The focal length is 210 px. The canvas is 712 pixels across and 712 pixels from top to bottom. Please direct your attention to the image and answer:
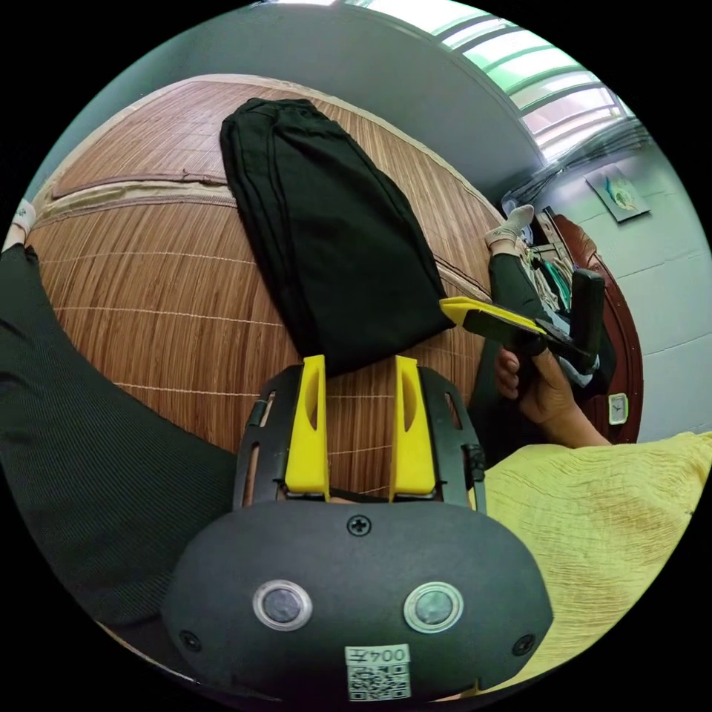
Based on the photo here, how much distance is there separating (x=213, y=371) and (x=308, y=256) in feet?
0.562

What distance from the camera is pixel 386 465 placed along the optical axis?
0.923ft

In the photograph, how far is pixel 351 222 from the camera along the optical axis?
27.3 centimetres

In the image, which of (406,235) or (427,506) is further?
(406,235)

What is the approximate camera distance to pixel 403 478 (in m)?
0.064

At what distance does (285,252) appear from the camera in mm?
221

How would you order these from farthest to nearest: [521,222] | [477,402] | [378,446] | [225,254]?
[521,222]
[477,402]
[378,446]
[225,254]

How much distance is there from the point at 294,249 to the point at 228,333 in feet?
0.407

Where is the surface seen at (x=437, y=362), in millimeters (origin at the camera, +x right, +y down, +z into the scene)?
(138, 0, 347)

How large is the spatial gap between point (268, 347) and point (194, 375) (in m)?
0.089

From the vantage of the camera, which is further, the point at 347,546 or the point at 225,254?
the point at 225,254

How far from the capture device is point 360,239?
277mm

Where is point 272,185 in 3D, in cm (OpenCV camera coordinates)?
(-12.5, -25.9, 22.6)

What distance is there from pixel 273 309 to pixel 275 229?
0.103 metres

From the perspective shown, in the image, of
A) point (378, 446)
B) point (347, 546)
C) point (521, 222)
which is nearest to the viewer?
point (347, 546)

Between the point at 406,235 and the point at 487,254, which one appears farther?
the point at 487,254

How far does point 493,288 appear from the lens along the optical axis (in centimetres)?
56.6

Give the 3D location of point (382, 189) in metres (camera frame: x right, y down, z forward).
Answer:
(0.047, -0.328, 0.316)

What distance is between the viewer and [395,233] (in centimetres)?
31.5

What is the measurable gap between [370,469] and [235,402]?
195mm

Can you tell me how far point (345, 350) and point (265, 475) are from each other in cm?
19.0

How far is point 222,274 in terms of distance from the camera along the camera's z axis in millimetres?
199

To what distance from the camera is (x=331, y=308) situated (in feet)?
0.797
